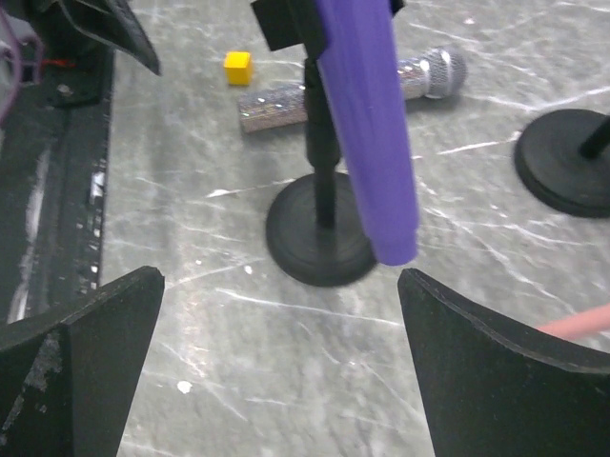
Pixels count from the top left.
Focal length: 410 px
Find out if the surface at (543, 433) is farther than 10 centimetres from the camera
no

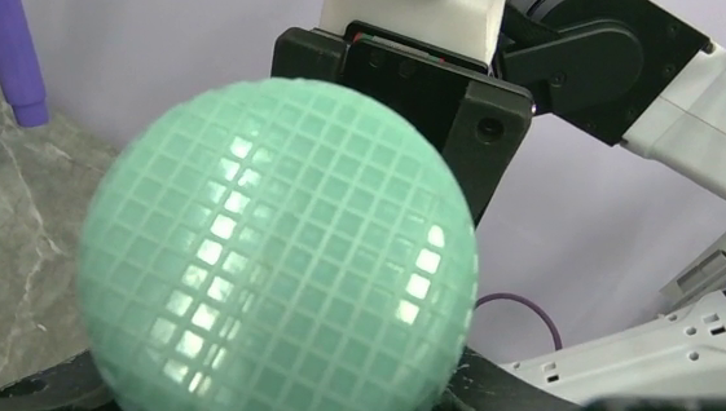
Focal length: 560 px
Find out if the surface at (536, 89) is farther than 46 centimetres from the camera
no

